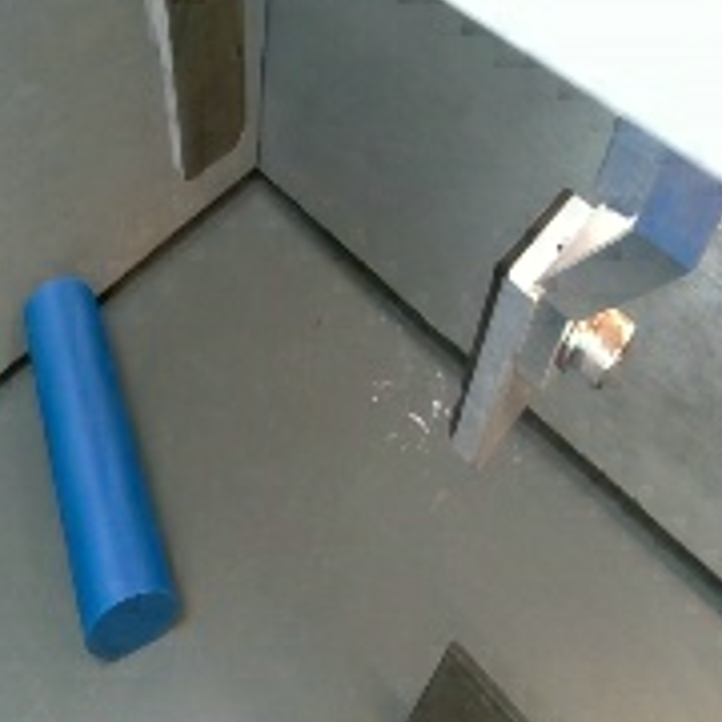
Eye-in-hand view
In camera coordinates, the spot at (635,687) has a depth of 0.290 m.
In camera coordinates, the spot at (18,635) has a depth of 0.268 m.
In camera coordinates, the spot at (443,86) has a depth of 0.375 m.
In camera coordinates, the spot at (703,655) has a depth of 0.301 m.
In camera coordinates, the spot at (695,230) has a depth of 0.097 m.
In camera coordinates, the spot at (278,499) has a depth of 0.317 m.
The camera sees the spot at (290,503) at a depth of 0.316 m.
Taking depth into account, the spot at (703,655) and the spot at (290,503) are 0.198 m apart.
